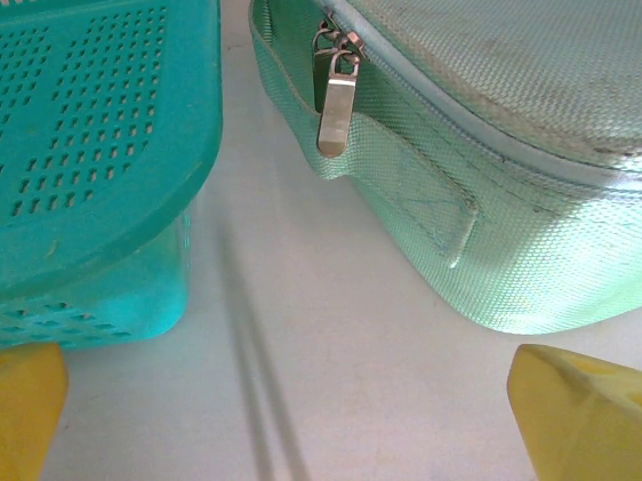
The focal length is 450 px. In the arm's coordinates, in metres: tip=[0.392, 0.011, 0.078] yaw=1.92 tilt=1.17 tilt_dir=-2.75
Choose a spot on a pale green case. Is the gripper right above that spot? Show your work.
Pale green case: pixel (489, 104)
Spot straight below the gripper: (307, 441)
Error right in the image: about 0.049 m
Error up in the image: about 0.050 m
Image right, in the arm's axes = (cos(yaw), sin(yaw)) = (cos(1.92), sin(1.92)) = (-0.342, 0.940)
Image up, in the arm's axes = (-sin(yaw), cos(yaw)) = (-0.940, -0.342)
Move = error right * image right + error up * image up = 0.049 * (-0.342, 0.940) + 0.050 * (-0.940, -0.342) = (-0.064, 0.029) m
Target = tip + move = (0.392, 0.011) + (-0.064, 0.029) = (0.328, 0.040) m
Distance to move = sqrt((-0.064)^2 + 0.029^2) = 0.070 m
Lined up (within 0.02 m)? 0.070 >= 0.02, so no
